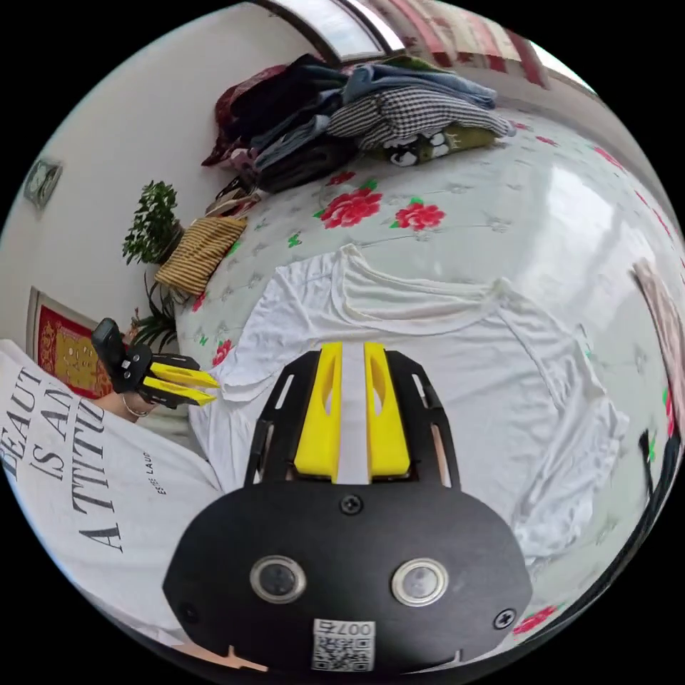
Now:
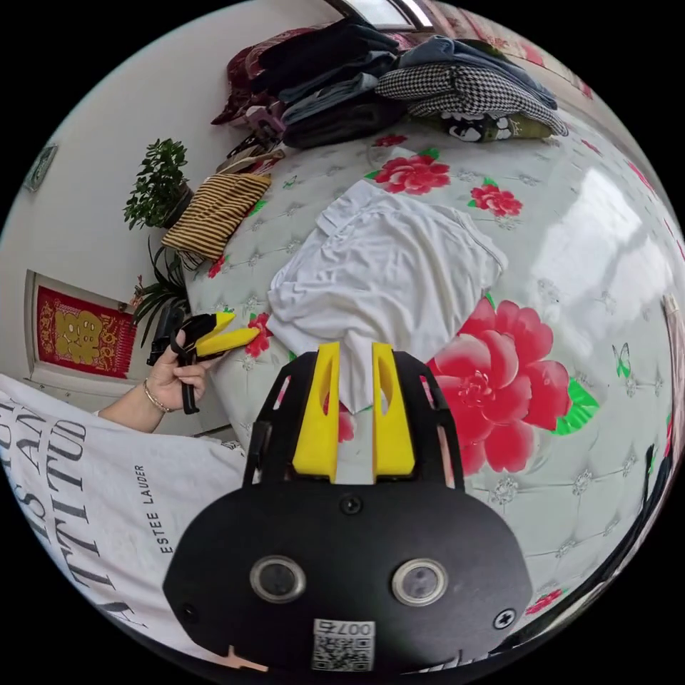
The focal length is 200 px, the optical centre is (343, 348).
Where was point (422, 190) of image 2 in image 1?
[354, 222]
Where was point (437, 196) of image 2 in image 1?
[365, 225]
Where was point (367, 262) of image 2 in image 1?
[299, 293]
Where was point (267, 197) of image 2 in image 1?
[241, 239]
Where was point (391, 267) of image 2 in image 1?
[316, 295]
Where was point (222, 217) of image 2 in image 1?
[204, 257]
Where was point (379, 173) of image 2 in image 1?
[325, 211]
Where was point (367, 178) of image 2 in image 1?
[314, 217]
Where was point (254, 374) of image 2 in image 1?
[218, 391]
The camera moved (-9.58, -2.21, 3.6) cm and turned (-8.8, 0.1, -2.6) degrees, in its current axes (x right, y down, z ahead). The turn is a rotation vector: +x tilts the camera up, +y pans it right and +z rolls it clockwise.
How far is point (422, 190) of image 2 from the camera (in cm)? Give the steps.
In image 1: (354, 222)
Lens distortion: too large to triangulate
Estimated depth: about 24.5 cm
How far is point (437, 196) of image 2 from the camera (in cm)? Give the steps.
In image 1: (365, 225)
Lens distortion: too large to triangulate
Estimated depth: about 23.2 cm
